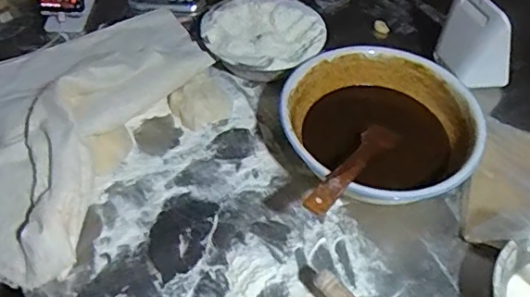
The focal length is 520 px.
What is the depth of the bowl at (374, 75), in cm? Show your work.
Edges: (279, 121), (485, 121)
Physical size: about 27.4 cm
Apparent size = 485 - 279 = 206 px
Depth = focal length * physical size / apparent size = 520 * 27.4 / 206 = 69.2 cm
